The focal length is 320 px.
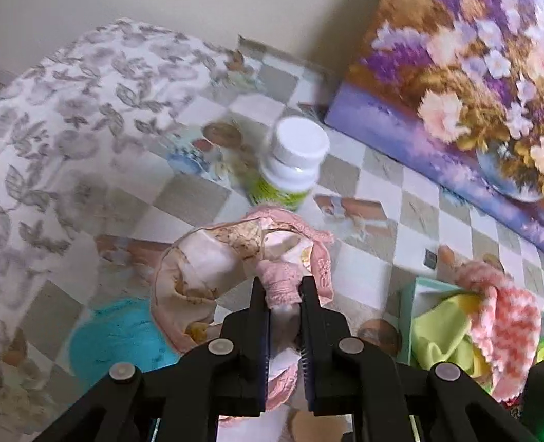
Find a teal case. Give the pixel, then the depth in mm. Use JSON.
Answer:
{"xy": [116, 339], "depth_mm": 158}

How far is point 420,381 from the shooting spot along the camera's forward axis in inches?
2.63

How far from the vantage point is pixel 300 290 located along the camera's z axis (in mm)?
107

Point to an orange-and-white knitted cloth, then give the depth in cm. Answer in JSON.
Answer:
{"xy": [507, 330], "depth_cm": 26.3}

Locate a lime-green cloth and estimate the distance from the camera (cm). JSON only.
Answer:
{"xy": [441, 339], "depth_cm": 26.7}

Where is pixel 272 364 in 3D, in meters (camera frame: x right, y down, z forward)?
(0.000, 0.053, 0.108)

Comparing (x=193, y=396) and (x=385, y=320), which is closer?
(x=193, y=396)

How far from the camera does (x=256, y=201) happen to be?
32.5 centimetres

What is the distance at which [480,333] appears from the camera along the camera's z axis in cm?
26.4

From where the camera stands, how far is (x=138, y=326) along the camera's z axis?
0.17 meters

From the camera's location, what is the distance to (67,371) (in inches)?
7.99

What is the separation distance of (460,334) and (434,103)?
0.996ft

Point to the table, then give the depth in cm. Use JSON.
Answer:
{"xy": [383, 181], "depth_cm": 41.2}

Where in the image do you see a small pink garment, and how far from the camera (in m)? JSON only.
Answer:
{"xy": [229, 263], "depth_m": 0.114}

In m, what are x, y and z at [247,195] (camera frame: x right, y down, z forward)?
(-0.026, -0.028, 0.344)

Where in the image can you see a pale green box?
[414, 314]

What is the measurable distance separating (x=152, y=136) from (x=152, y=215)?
0.367 feet

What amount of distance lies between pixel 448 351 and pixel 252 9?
564 mm

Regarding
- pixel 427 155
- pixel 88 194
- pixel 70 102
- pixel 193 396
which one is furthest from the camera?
pixel 427 155

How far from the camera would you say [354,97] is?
1.329 ft

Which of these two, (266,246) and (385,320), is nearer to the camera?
(266,246)

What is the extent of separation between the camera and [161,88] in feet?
1.33

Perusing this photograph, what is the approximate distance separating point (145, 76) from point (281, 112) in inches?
8.53
